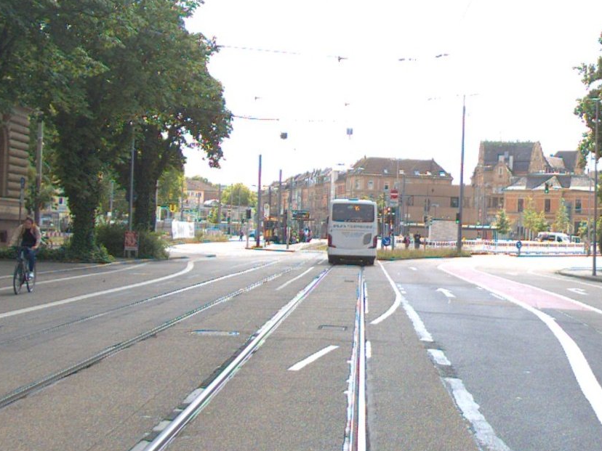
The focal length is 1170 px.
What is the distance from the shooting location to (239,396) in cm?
1112

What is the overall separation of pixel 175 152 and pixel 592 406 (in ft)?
163

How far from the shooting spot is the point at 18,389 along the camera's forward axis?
11331mm

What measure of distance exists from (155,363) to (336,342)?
349 centimetres

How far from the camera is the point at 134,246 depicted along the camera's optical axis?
57788 mm

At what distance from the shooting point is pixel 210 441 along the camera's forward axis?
880 centimetres

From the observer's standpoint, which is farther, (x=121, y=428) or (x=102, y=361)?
(x=102, y=361)

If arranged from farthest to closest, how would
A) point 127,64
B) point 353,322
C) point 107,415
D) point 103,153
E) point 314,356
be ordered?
point 103,153 → point 127,64 → point 353,322 → point 314,356 → point 107,415

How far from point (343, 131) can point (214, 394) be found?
39.4m

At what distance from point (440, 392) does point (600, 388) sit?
2432 mm

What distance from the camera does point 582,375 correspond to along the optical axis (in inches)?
556

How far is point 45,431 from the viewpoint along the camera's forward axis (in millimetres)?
9115

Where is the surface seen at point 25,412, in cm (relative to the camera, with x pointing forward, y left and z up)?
(998, 224, -146)

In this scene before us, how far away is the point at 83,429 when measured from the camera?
9194mm

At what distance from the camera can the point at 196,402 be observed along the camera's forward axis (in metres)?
10.8

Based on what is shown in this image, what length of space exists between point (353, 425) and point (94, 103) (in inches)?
1601

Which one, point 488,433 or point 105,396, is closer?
point 488,433

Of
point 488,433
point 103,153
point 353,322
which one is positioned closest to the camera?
point 488,433

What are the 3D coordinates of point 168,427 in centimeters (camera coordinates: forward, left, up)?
(949, 104, -153)

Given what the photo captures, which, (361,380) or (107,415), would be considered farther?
(361,380)

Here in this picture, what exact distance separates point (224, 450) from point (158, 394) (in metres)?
2.82

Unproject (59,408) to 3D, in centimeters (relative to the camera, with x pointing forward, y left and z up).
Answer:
(1013, 200, -146)

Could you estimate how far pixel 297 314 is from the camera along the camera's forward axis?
2162 cm
